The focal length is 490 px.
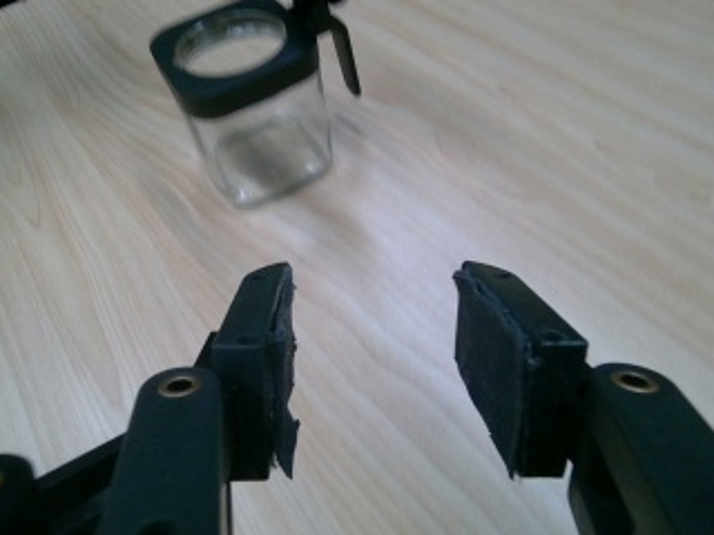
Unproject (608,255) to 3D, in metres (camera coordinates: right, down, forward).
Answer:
(0.126, -0.006, 0.250)

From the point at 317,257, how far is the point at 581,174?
157 millimetres

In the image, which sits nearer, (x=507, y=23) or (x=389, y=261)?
(x=389, y=261)

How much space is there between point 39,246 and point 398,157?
0.735 ft

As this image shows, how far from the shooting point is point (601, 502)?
6.7cm

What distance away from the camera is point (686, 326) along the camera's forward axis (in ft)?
0.741

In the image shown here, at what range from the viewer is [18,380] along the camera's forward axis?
23.1 cm

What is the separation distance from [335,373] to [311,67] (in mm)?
148

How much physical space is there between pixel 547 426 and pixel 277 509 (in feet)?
0.496

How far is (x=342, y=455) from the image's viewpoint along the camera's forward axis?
0.202 meters

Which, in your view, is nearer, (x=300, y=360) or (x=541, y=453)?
(x=541, y=453)

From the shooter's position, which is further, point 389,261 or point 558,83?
point 558,83

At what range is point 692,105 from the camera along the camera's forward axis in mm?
308

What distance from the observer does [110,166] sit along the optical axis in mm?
316

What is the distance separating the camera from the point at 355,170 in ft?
0.973

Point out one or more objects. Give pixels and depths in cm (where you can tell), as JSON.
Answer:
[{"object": "clear square glass jar", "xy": [253, 105]}, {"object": "wooden table", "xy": [30, 257], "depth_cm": 27.6}]

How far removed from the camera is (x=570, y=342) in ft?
0.232

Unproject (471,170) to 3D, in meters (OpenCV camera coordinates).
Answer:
(0.067, -0.057, 0.289)
